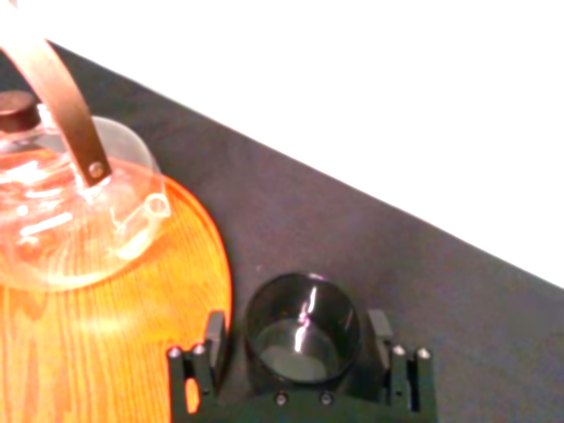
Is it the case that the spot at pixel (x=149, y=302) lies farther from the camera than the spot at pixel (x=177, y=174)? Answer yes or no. no
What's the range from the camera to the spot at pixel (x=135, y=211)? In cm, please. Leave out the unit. 22.3
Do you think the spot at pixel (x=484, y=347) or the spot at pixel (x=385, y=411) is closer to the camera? spot at pixel (x=385, y=411)
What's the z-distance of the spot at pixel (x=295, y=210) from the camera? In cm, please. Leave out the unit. 33.4
